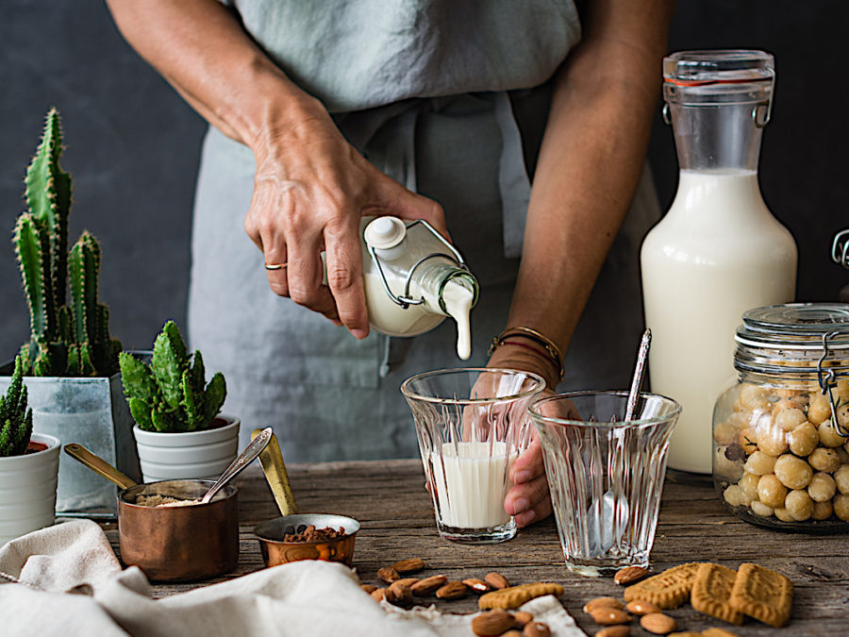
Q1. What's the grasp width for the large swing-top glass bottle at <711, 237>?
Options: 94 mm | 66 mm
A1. 94 mm

